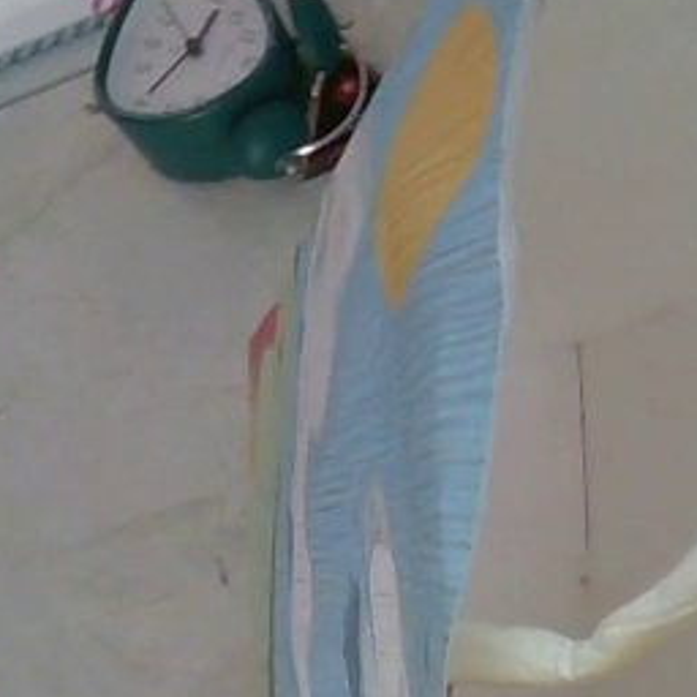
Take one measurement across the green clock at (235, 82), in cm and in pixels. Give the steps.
Physical size ≈ 9.0 cm
Endpoints: (110, 28), (305, 113)
Apparent size = √((305 − 110)² + (113 − 28)²) = 213 px
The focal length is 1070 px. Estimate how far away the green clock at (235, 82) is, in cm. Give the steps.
Depth = focal length × physical size ÷ apparent size = 1070 × 9.0 ÷ 213 = 45.2 cm
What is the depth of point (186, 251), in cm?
47.6
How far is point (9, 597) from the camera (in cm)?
45.5
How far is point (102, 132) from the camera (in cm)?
50.6
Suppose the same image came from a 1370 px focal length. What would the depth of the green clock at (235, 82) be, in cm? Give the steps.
Depth = focal length × physical size ÷ apparent size = 1370 × 9.0 ÷ 213 = 57.9 cm
